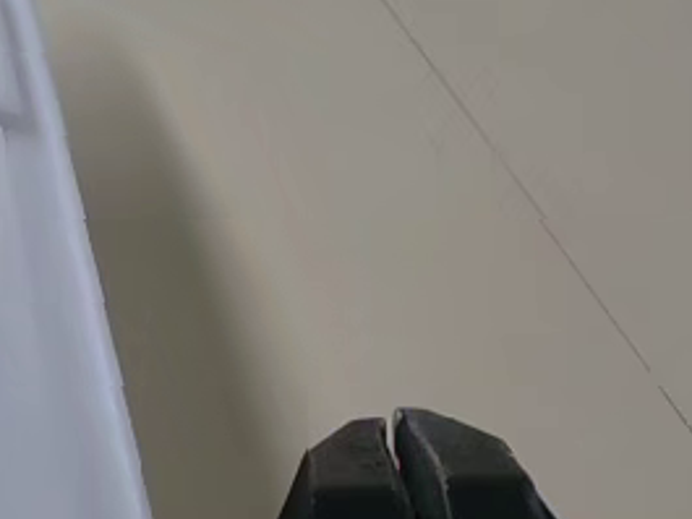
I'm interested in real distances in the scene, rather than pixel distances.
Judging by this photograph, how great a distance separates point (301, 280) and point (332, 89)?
60mm

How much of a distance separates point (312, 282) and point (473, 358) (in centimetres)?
3.7

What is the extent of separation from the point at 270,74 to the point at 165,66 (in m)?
0.03

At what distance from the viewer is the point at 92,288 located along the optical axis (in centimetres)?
10.8

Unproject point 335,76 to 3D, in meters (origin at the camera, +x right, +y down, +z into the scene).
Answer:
(-0.003, -0.045, 0.257)

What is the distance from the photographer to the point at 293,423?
193mm

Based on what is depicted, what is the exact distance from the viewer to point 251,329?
0.21 m

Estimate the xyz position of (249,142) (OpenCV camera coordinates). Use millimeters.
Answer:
(-23, -27, 240)

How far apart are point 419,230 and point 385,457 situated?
0.485ft

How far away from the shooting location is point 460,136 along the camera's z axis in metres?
0.25

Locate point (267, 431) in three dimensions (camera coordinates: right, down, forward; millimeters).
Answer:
(-15, 33, 192)

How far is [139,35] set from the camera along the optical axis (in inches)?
10.28

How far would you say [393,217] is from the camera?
23.0cm

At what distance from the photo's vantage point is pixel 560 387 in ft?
0.68

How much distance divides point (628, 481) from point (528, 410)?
0.075ft

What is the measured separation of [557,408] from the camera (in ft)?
0.67

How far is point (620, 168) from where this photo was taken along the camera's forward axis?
0.811 ft

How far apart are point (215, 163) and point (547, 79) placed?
0.09 m
